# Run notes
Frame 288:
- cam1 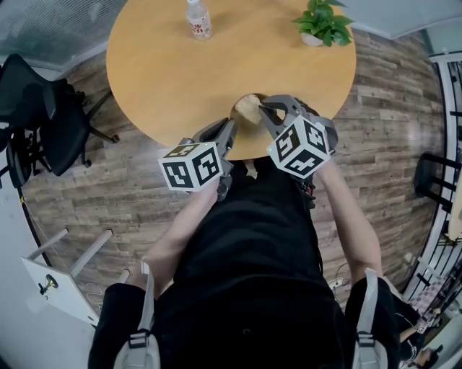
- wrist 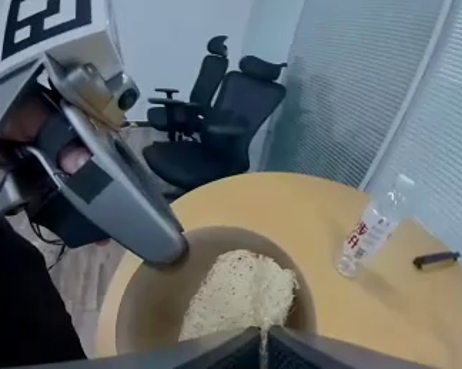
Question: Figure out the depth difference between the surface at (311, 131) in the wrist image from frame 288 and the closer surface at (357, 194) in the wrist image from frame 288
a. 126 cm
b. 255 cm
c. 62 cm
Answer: c. 62 cm

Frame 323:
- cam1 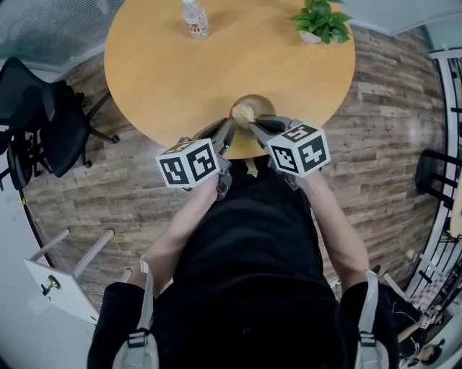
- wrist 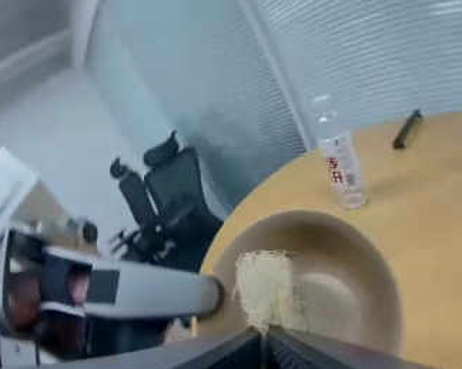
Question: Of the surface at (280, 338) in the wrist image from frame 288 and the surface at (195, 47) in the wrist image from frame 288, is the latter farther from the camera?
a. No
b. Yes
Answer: b. Yes

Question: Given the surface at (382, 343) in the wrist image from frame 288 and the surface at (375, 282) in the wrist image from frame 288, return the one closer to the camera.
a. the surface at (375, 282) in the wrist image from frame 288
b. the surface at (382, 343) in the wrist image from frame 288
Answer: b. the surface at (382, 343) in the wrist image from frame 288

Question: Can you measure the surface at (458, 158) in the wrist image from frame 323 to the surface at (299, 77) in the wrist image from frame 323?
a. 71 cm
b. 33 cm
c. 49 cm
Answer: a. 71 cm

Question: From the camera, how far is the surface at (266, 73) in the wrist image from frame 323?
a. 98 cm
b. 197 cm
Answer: a. 98 cm

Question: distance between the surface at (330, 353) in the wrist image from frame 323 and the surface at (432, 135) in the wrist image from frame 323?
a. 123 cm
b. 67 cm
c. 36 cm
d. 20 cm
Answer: b. 67 cm

